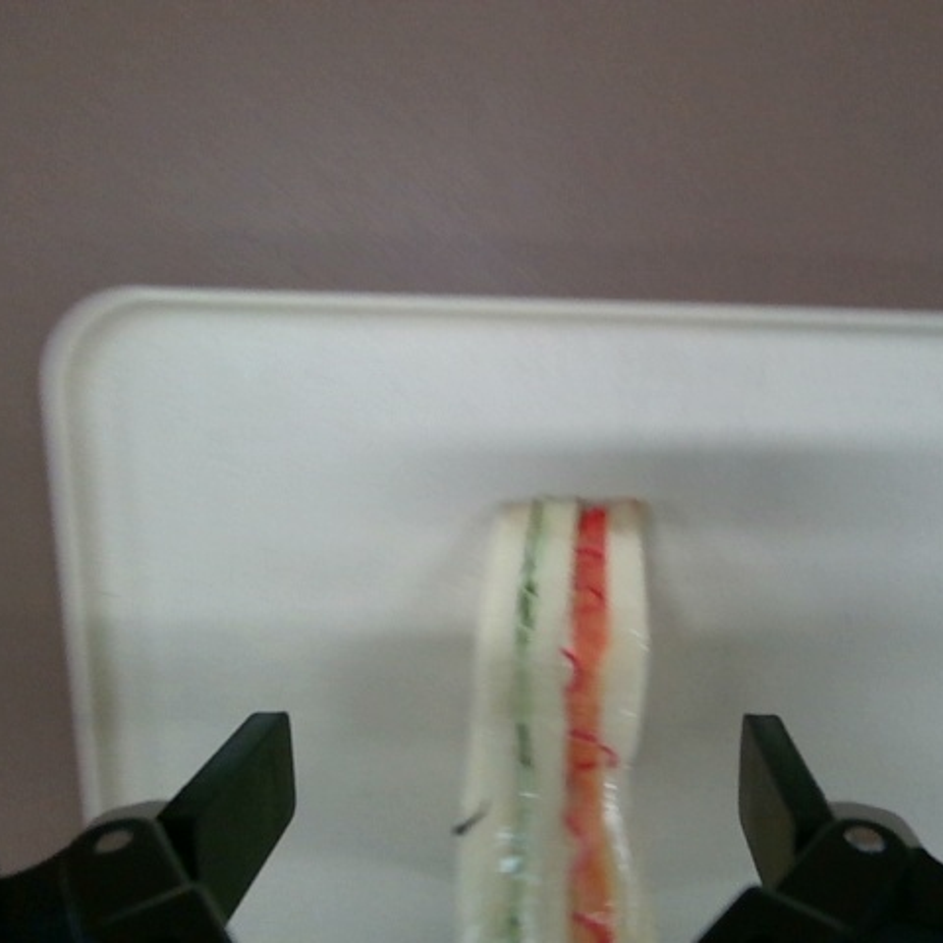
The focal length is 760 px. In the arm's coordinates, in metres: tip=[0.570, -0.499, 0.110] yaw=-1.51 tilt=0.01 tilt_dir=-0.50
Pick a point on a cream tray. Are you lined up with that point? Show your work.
Cream tray: pixel (279, 513)
Where the gripper would land: (535, 626)
Gap right in the image ≈ -0.091 m
Gap up in the image ≈ 0.026 m
Image right, in the arm's axes = (cos(yaw), sin(yaw)) = (cos(-1.51), sin(-1.51)) = (0.061, -0.998)
Image up, in the arm's axes = (-sin(yaw), cos(yaw)) = (0.998, 0.061)
Move = gap right * image right + gap up * image up = -0.091 * (0.061, -0.998) + 0.026 * (0.998, 0.061) = (0.020, 0.092) m
Target = tip + move = (0.570, -0.499) + (0.020, 0.092) = (0.590, -0.407) m
Distance to move = sqrt(0.020^2 + 0.092^2) = 0.094 m
Lined up (within 0.02 m)? 0.094 >= 0.02, so no
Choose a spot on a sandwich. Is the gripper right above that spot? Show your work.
Sandwich: pixel (564, 727)
Where the gripper would land: (535, 626)
Gap right in the image ≈ 0.008 m
Gap up in the image ≈ -0.028 m
Image right, in the arm's axes = (cos(yaw), sin(yaw)) = (cos(-1.51), sin(-1.51)) = (0.061, -0.998)
Image up, in the arm's axes = (-sin(yaw), cos(yaw)) = (0.998, 0.061)
Move = gap right * image right + gap up * image up = 0.008 * (0.061, -0.998) + (-0.028) * (0.998, 0.061) = (-0.027, -0.010) m
Target = tip + move = (0.570, -0.499) + (-0.027, -0.010) = (0.543, -0.509) m
Distance to move = sqrt((-0.027)^2 + (-0.010)^2) = 0.029 m
Lined up (within 0.02 m)? 0.029 >= 0.02, so no
